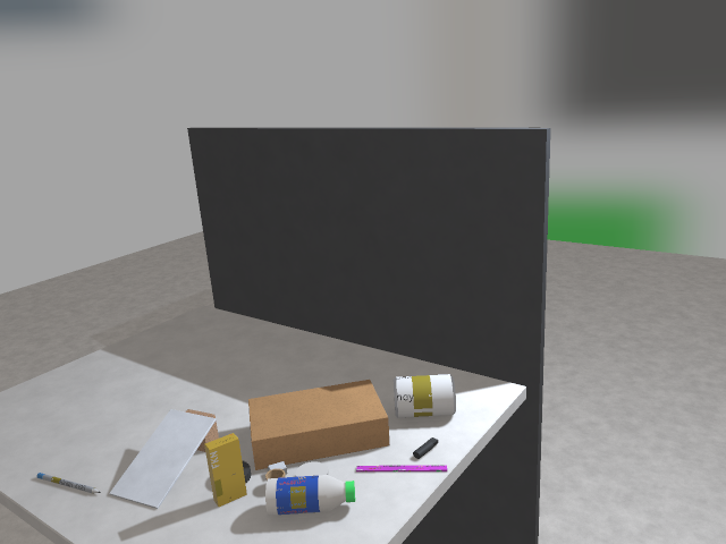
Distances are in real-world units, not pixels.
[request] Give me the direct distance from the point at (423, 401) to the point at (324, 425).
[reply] 18.9 centimetres
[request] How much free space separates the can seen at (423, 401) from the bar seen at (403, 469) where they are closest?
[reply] 12.6 centimetres
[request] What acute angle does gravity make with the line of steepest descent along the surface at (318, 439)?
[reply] 0°
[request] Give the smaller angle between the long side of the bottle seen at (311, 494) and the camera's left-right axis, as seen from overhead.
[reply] 1°
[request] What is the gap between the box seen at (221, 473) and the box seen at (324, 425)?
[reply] 4.7 centimetres
